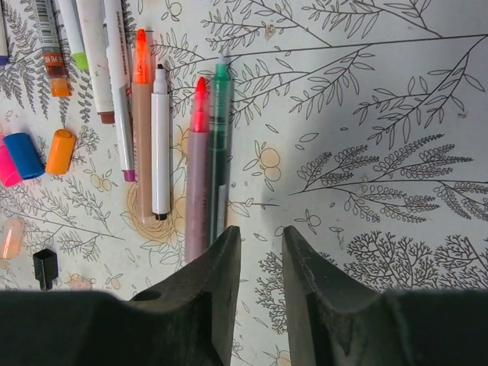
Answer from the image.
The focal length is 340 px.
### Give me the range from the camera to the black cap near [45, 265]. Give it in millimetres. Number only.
264

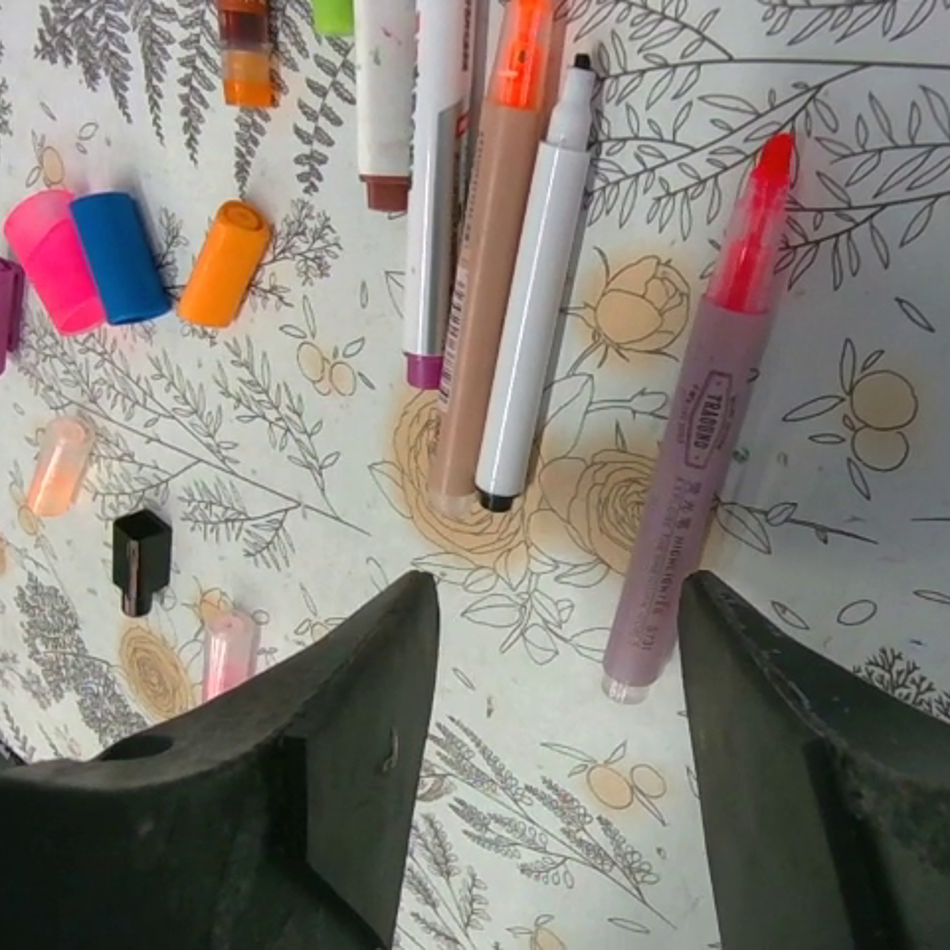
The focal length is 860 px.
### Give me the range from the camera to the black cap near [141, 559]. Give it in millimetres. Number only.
254

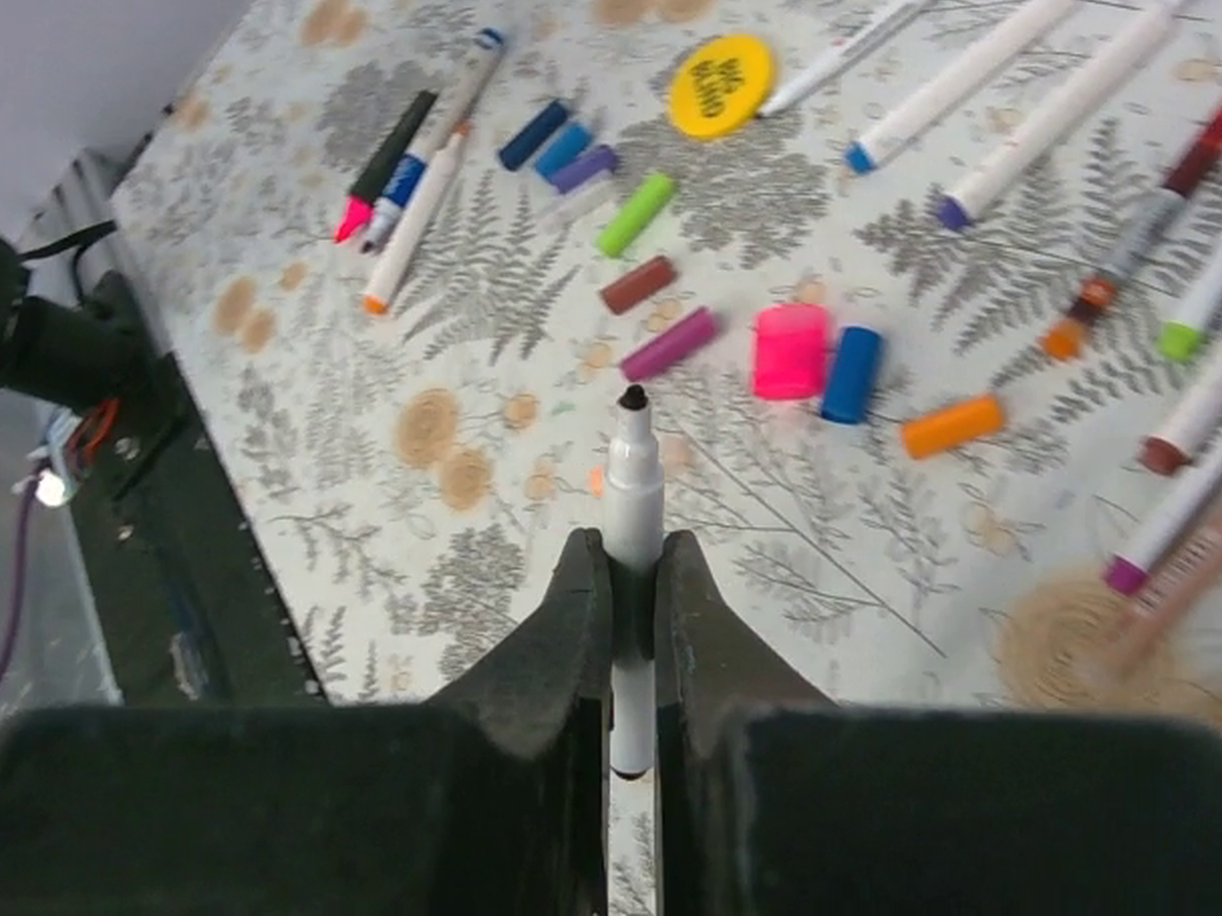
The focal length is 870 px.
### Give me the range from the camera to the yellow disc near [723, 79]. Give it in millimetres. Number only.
374

